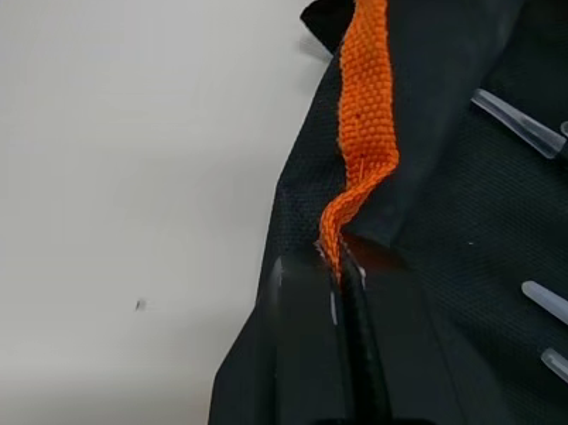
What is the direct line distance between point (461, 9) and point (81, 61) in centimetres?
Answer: approx. 9.0 centimeters
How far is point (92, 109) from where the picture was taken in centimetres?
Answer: approx. 13.0 centimeters
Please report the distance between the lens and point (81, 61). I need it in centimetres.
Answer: approx. 13.3 centimeters
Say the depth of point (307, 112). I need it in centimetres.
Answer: approx. 12.8 centimeters
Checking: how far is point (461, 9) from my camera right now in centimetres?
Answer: approx. 12.6 centimeters
